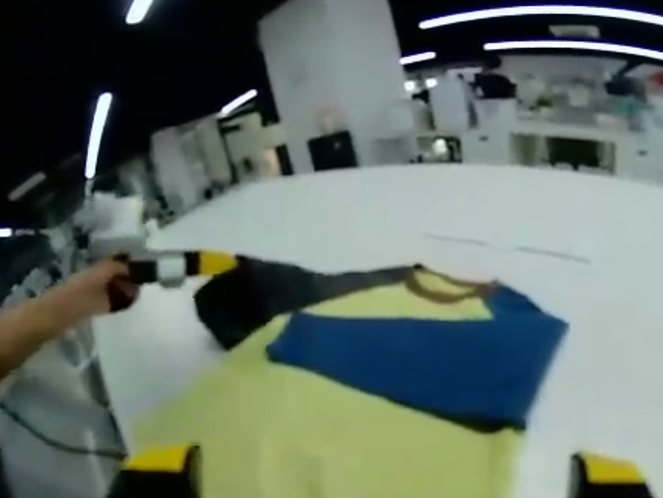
Is the T-shirt at (379, 414) or pixel (114, 277) the nearer one?
A: pixel (114, 277) B: the T-shirt at (379, 414)
B: the T-shirt at (379, 414)
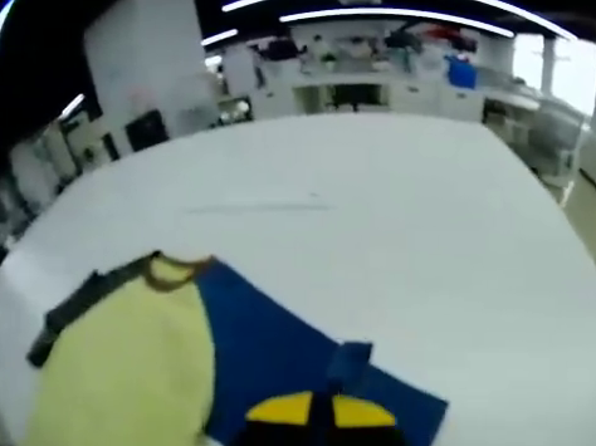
Is pixel (386, 230) or the strip at (254, 209) the nearer one?
A: pixel (386, 230) B: the strip at (254, 209)
A: pixel (386, 230)
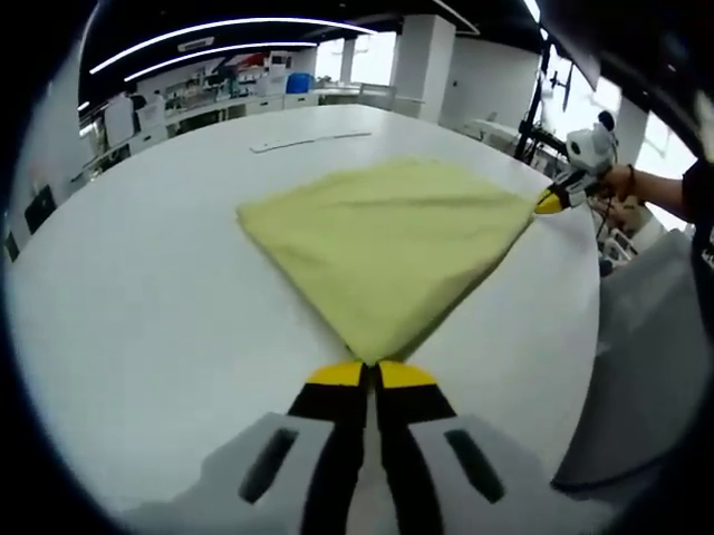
Is pixel (292, 422) or the soft yellow cloth at (385, 240) the nearer one?
A: pixel (292, 422) B: the soft yellow cloth at (385, 240)
A: pixel (292, 422)
